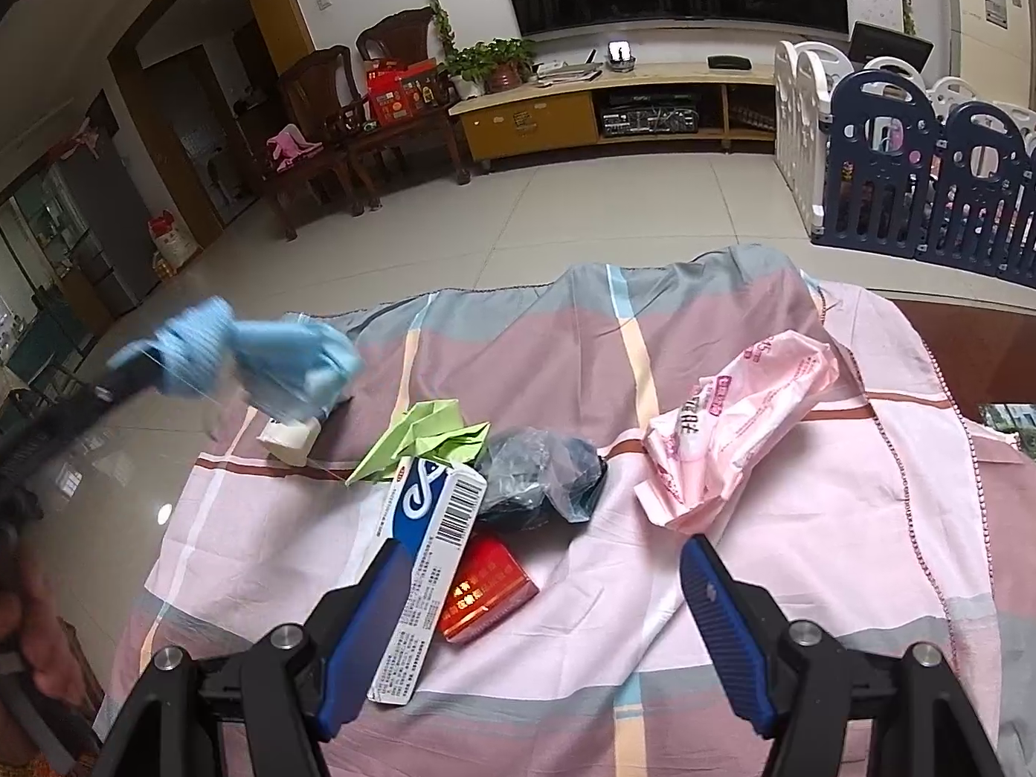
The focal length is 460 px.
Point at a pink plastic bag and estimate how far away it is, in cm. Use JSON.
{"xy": [735, 427], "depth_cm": 22.4}
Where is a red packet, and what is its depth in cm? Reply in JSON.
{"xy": [486, 590], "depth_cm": 23.1}
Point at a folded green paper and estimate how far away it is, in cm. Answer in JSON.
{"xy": [426, 438], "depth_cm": 26.3}
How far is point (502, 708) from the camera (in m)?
0.20
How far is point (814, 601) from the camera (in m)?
0.20
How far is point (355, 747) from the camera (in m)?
0.20
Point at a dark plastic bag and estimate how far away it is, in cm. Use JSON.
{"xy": [545, 482], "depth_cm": 23.4}
